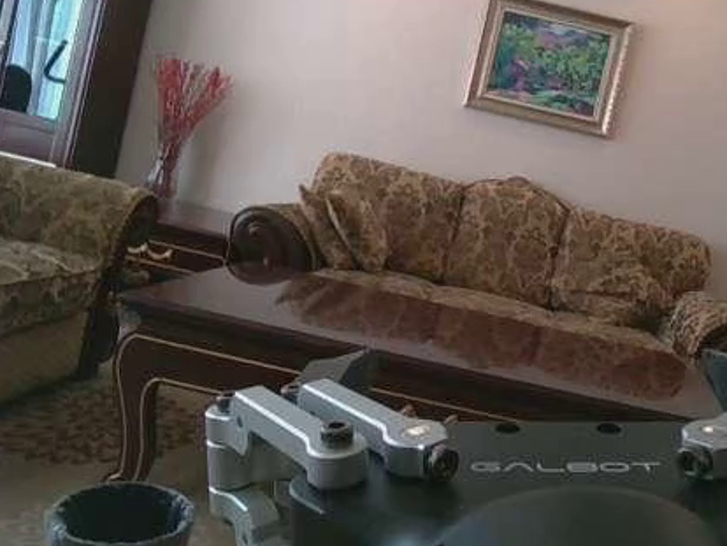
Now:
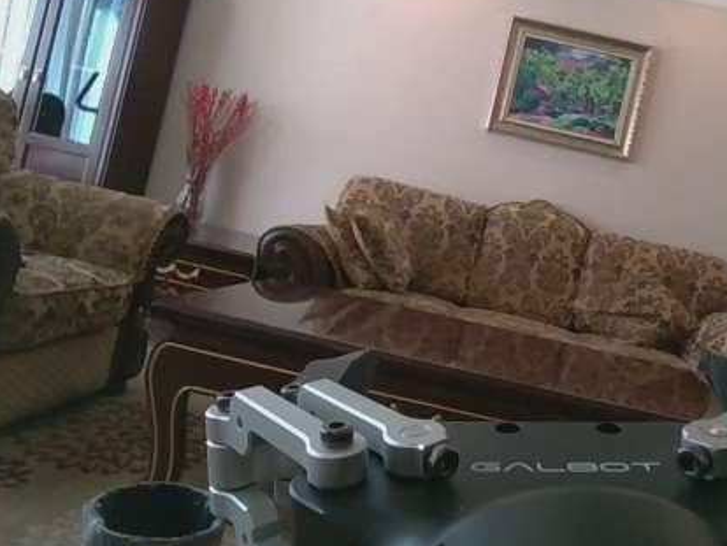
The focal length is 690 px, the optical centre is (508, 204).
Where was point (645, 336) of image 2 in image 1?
[621, 314]
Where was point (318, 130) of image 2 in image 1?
[293, 106]
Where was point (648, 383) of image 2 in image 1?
[624, 362]
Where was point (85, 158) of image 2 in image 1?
[52, 134]
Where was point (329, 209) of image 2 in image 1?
[303, 188]
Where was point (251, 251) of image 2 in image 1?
[224, 232]
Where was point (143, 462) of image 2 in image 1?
[114, 451]
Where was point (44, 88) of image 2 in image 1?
[8, 60]
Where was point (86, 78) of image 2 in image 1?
[54, 47]
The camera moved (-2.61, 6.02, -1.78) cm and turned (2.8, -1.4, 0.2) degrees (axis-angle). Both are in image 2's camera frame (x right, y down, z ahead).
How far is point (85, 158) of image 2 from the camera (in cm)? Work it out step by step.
In image 1: (52, 134)
Lens distortion: small
Corrected for the turn = (52, 134) rotated by (-2.8, 1.4, -0.2) degrees = (77, 170)
Parallax in y = 170 - 158 = 12 px
Pixels from centre = 170 - 204 = -34 px
Depth = (focal length * move down - pixels from centre * move ahead) / parallax = (690 * 6.02 - (-34) * (-1.78)) / 12 = (4153.8 - 60.52) / 12 = 4093.28 / 12 = 341.1 cm
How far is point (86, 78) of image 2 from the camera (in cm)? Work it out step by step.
In image 1: (54, 47)
Lens distortion: small
Corrected for the turn = (54, 47) rotated by (-2.8, 1.4, -0.2) degrees = (82, 86)
Parallax in y = 86 - 78 = 8 px, too small to triangulate
Depth by eye ≈ 347.6 cm
